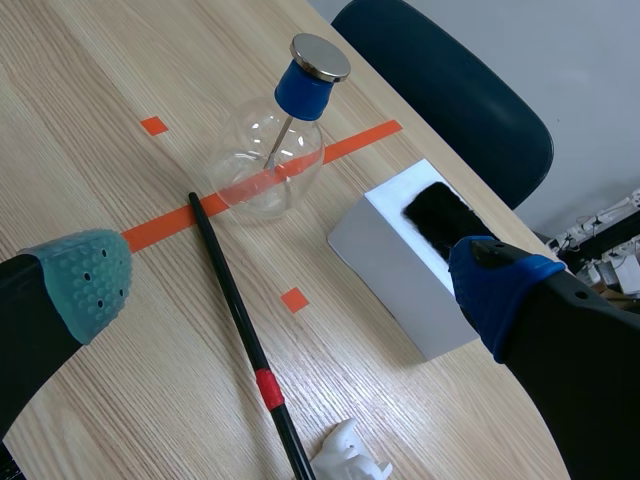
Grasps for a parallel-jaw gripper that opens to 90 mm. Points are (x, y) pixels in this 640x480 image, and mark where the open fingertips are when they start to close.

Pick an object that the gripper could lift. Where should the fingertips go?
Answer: [[257, 69], [349, 110]]

